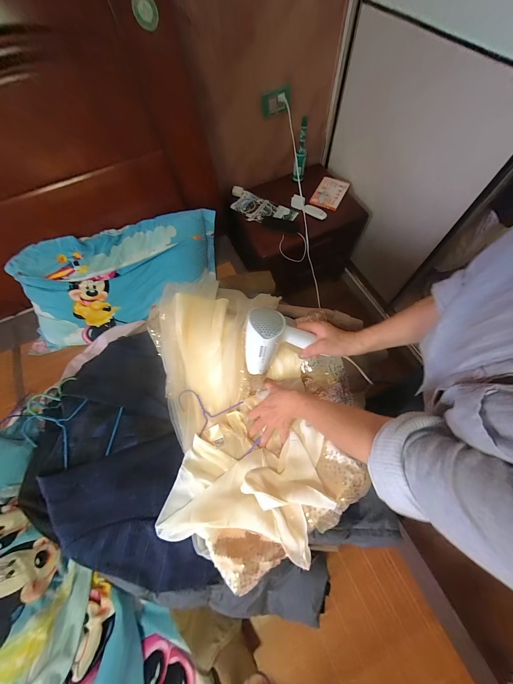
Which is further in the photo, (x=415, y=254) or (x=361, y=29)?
(x=415, y=254)

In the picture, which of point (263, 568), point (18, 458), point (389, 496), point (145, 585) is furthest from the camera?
point (18, 458)

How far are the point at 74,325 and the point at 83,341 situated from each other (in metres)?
0.065

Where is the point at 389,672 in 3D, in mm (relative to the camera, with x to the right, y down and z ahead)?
(278, 692, 494)

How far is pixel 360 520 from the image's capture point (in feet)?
1.697

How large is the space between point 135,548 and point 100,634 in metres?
0.176

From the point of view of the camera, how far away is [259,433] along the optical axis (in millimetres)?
526

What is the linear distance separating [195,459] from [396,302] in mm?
1185

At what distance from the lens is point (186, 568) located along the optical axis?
46.7cm

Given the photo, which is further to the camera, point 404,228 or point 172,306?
point 404,228

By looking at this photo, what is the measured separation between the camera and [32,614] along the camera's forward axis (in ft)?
1.426

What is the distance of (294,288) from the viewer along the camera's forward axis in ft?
3.989

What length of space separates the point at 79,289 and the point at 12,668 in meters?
0.830

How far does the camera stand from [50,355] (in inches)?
33.67

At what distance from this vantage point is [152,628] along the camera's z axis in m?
0.516

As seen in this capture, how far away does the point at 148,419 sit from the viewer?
0.565 m

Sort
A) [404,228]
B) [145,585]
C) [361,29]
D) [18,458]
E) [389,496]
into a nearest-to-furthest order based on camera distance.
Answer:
[389,496] → [145,585] → [18,458] → [361,29] → [404,228]

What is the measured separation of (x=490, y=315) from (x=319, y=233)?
0.941 metres

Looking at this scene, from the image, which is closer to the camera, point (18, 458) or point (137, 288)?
point (18, 458)

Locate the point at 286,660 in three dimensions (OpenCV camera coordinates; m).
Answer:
(0.066, 0.692, 0.512)

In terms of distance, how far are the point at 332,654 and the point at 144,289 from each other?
1074 millimetres

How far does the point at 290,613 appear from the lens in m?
0.528

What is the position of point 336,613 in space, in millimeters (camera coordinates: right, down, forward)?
(185, 625, 543)
